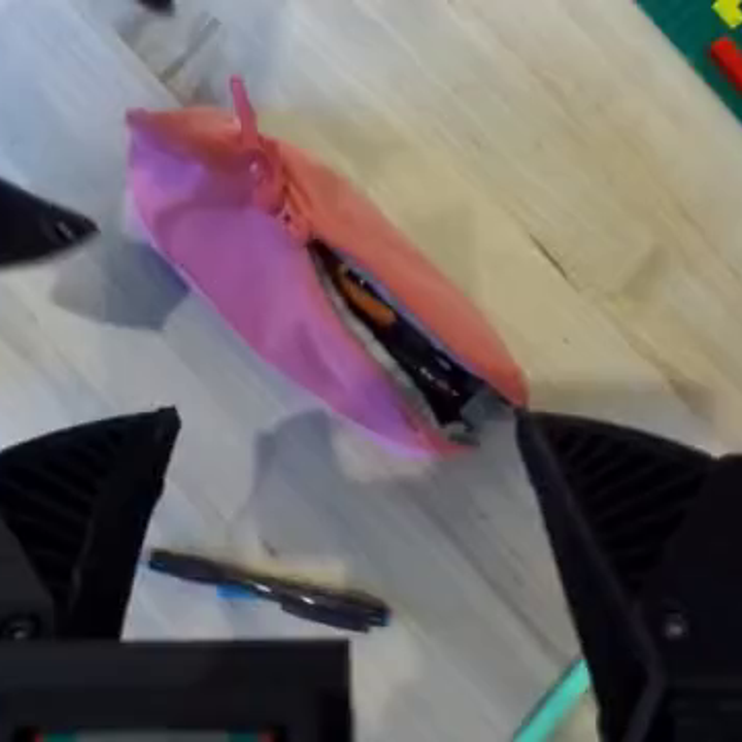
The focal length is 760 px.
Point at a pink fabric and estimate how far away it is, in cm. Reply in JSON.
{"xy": [233, 194], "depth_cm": 33.1}
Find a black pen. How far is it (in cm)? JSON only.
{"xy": [347, 609], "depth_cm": 38.5}
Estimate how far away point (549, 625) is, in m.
0.39
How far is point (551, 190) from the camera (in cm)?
39.1
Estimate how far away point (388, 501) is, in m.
0.39
